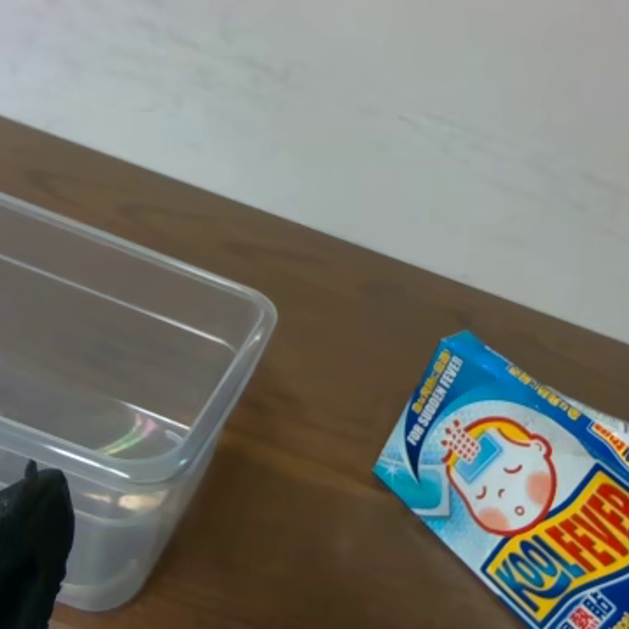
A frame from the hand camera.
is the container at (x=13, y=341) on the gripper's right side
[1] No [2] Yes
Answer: 1
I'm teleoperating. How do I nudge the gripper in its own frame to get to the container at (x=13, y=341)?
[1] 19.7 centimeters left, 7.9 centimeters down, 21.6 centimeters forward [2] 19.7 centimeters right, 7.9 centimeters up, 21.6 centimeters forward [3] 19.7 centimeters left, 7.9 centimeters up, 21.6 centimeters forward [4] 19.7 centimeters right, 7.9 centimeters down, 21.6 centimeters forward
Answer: 1
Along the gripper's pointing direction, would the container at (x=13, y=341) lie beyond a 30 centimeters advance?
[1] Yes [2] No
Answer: 2
